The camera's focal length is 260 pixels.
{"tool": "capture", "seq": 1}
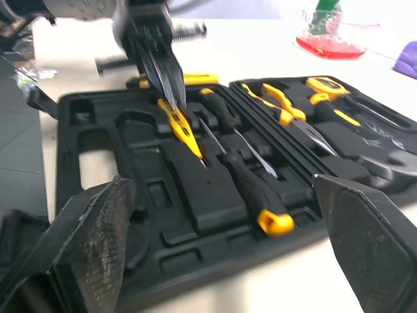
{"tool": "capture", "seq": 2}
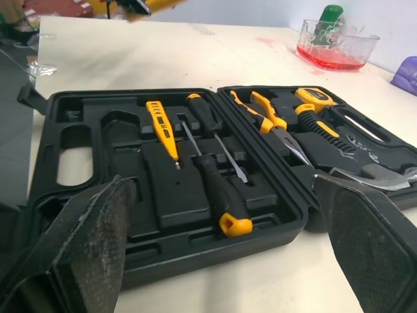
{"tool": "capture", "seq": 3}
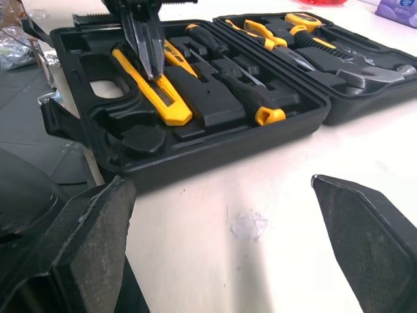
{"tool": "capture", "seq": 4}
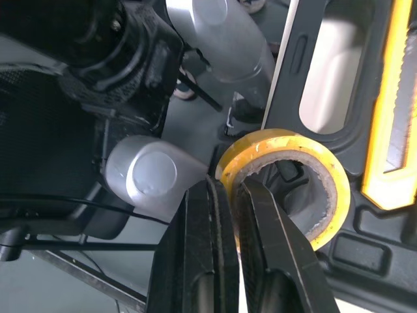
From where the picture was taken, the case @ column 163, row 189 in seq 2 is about 19.7 centimeters away.
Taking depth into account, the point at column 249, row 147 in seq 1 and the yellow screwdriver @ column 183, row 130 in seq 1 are 6.6 centimeters apart.
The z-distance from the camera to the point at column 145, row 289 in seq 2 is 15.9 centimeters.
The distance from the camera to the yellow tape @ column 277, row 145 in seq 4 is 8.5 centimeters.
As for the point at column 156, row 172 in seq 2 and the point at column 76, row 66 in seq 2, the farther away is the point at column 76, row 66 in seq 2.
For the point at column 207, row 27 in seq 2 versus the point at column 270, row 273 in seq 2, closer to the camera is the point at column 270, row 273 in seq 2.
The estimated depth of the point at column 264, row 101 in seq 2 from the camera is 33.9 centimeters.
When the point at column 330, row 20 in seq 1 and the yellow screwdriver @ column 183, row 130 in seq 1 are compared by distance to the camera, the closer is the yellow screwdriver @ column 183, row 130 in seq 1.
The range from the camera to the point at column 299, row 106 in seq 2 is 33.8 centimeters.
